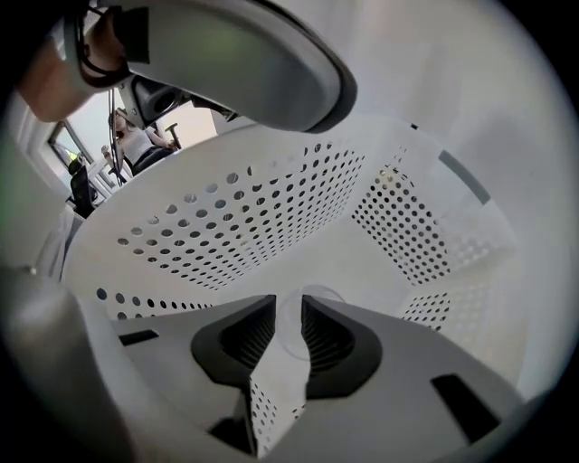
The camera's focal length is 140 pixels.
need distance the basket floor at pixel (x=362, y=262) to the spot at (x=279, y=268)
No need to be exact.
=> 6 inches
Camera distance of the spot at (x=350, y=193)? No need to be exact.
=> 9 inches
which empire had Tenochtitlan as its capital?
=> the Aztec Empire
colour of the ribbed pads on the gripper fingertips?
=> black
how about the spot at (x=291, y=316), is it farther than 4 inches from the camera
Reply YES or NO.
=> YES
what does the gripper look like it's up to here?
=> reaching into a basket
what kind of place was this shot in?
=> It looks like an indoor room, with a person visible in the background.
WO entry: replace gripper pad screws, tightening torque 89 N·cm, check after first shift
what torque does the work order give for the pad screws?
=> 89 N·cm
